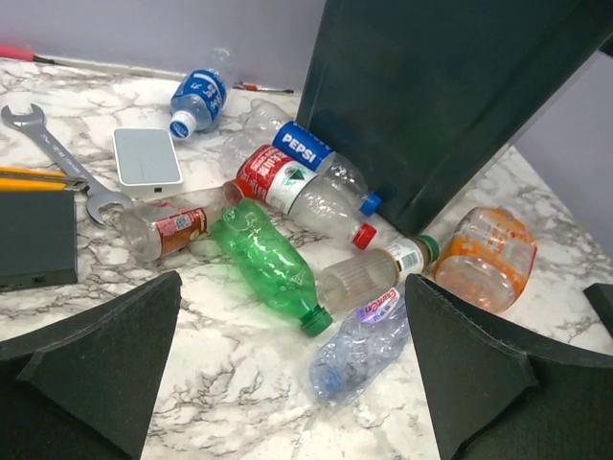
- Would shifting the orange juice bottle at x=484, y=267 to the left, in the camera's view, reduce its clearance from the green bottle at x=271, y=265?
A: yes
B: no
- A
- A point one quarter of the way from the orange juice bottle at x=484, y=267 toward the green bottle at x=271, y=265 lies on which side of the orange juice bottle at x=484, y=267, right or left?
A: left
B: right
- A
